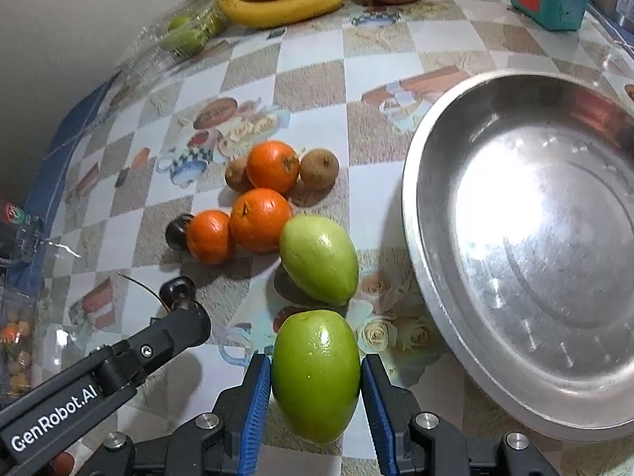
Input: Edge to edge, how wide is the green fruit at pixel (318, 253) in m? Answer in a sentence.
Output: My estimate is 0.040 m.
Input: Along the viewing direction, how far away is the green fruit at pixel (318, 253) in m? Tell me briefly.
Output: Depth: 0.155 m.
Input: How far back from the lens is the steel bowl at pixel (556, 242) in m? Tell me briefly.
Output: Somewhere near 0.144 m.
